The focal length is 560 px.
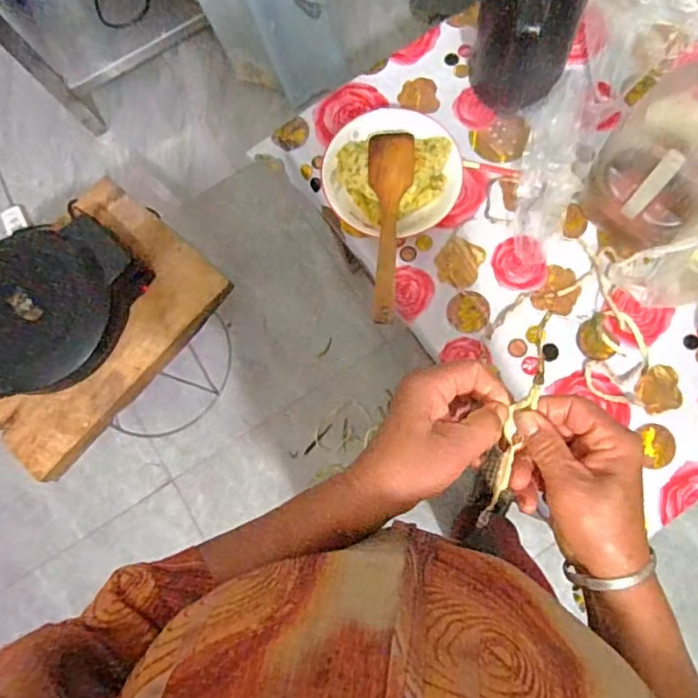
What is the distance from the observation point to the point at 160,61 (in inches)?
59.32

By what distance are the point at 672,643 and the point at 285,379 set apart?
1.09 metres

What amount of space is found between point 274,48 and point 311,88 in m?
0.14

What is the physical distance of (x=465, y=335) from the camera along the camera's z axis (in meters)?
0.78

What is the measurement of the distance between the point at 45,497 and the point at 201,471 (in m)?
0.34

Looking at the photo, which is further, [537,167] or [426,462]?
[537,167]

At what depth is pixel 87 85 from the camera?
4.910 feet

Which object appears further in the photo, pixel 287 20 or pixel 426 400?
pixel 287 20

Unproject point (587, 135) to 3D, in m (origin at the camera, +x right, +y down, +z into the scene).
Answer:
(0.348, -0.312, 0.784)

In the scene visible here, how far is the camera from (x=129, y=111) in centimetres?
152.6

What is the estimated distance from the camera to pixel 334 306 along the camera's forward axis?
135.1 centimetres

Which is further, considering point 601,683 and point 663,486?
point 663,486

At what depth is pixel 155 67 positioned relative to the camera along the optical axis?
1.51 meters

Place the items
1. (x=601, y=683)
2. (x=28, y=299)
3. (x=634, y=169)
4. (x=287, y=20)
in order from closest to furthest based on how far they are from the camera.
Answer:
(x=601, y=683), (x=634, y=169), (x=28, y=299), (x=287, y=20)

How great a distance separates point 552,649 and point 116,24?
1687mm

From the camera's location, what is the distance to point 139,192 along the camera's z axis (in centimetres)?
150.7

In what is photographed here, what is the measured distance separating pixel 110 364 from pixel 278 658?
2.890 feet

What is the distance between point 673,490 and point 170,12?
155.5 centimetres

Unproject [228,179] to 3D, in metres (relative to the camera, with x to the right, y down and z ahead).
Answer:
(-0.303, -0.437, 1.480)

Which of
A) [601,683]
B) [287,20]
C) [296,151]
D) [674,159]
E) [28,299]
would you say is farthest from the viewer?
[287,20]

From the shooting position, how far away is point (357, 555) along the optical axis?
12.35 inches

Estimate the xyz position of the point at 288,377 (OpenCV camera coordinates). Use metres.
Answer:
(-0.136, 0.067, 1.342)

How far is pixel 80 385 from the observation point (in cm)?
103.4
